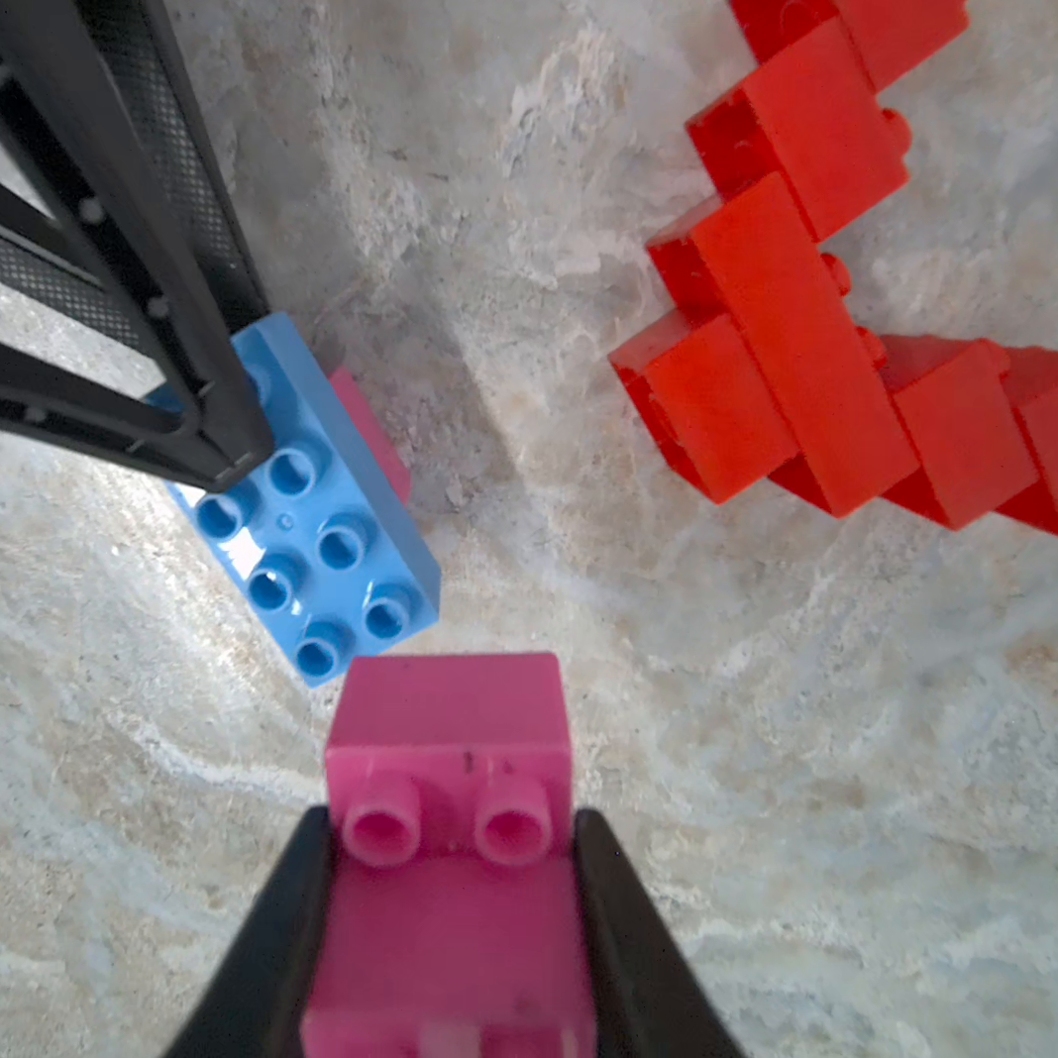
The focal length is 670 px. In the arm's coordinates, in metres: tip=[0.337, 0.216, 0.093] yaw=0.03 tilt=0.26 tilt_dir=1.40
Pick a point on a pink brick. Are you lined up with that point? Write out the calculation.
Pink brick: pixel (450, 722)
Spot straight below the gripper: (473, 845)
Error right in the image ≈ -0.003 m
Error up in the image ≈ 0.020 m
Image right, in the arm's axes = (cos(yaw), sin(yaw)) = (cos(0.03), sin(0.03)) = (1.000, 0.030)
Image up, in the arm's axes = (-sin(yaw), cos(yaw)) = (-0.030, 1.000)
Move = error right · image right + error up · image up = -0.003 · (1.000, 0.030) + 0.020 · (-0.030, 1.000) = (-0.004, 0.020) m
New position = tip + move = (0.337, 0.216) + (-0.004, 0.020) = (0.333, 0.236) m
Distance to move = √((-0.004)² + 0.020²) = 0.02040 m
Lined up (within 0.02 m)? 0.02040 ≥ 0.02, so no
